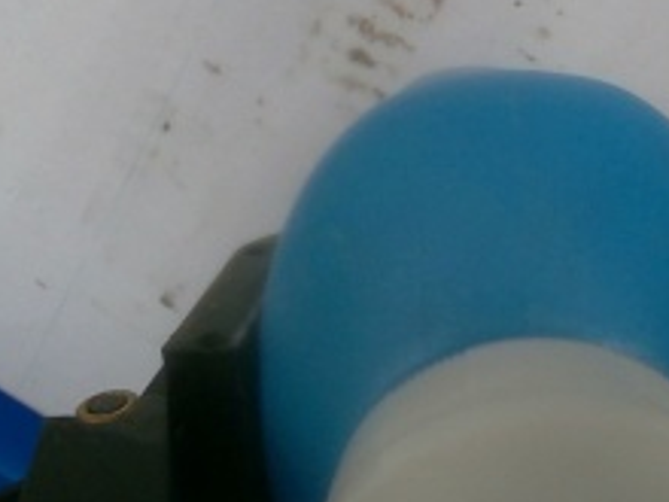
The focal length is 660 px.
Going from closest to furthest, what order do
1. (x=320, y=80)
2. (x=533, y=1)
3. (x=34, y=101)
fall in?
(x=533, y=1)
(x=320, y=80)
(x=34, y=101)

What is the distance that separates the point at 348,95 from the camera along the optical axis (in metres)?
0.267

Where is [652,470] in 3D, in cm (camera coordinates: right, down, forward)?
(2.4, 1.7, 4.7)

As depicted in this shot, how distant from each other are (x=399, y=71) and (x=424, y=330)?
0.208 meters

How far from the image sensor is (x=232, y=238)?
11.37 inches

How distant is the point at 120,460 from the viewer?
67 mm

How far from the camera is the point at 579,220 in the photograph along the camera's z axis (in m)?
0.071

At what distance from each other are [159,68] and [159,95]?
11 millimetres

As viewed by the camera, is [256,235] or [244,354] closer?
[244,354]

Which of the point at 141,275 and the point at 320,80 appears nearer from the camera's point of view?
the point at 320,80

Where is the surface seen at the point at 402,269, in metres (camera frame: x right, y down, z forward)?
(0.008, 0.002, 0.074)

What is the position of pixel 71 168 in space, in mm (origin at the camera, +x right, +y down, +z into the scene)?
(-110, -35, 294)

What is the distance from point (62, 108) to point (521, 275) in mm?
263

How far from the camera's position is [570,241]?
0.231ft

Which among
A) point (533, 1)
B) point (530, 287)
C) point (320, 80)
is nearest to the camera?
point (530, 287)

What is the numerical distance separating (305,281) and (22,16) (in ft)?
0.837

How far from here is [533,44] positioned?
0.249 metres

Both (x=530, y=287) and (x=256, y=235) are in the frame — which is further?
(x=256, y=235)

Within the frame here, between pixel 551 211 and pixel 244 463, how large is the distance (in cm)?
4.7

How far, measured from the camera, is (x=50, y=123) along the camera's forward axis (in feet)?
0.954

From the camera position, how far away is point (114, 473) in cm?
6.5

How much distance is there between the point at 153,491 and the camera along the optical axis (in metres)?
0.063

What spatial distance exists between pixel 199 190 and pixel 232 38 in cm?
6.4
